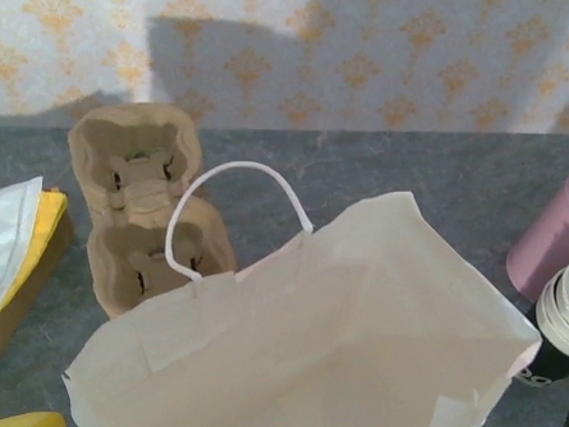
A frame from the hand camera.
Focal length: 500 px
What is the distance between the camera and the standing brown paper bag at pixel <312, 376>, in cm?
The camera is 47.8 cm from the standing brown paper bag at pixel <312, 376>.

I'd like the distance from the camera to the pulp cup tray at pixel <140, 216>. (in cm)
Maybe 41.6 cm.

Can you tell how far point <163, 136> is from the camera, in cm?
About 48.7 cm from the camera.

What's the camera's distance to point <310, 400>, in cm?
The depth is 47.3 cm.

